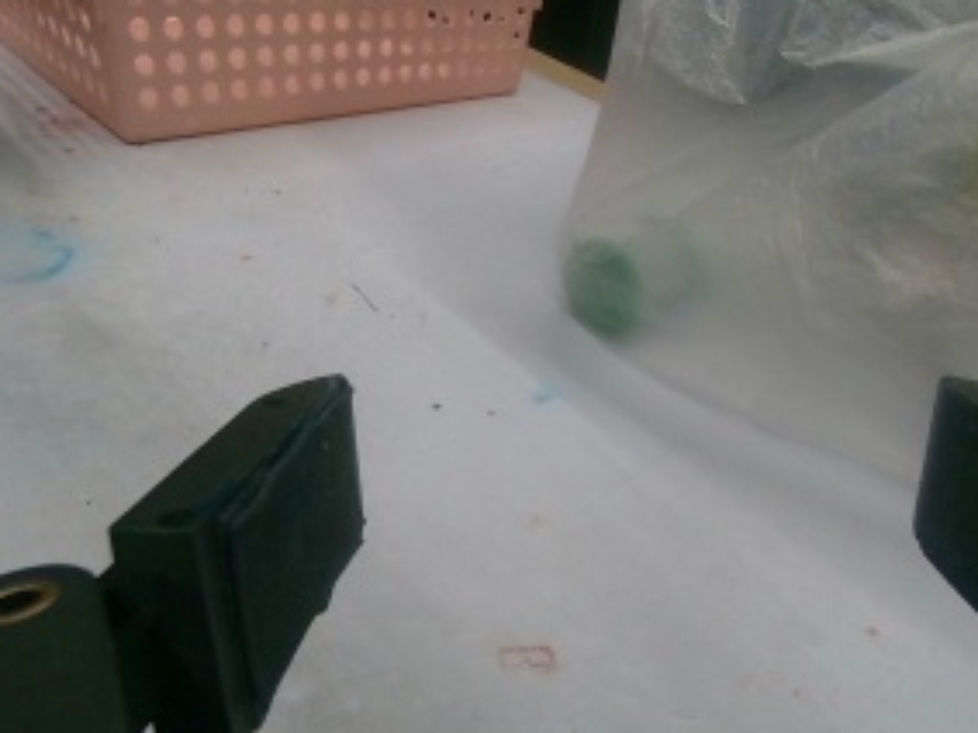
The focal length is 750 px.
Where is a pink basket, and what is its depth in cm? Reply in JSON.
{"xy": [184, 60], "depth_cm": 35.4}
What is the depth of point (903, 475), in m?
0.268
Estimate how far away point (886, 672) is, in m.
0.203
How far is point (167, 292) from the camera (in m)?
0.277
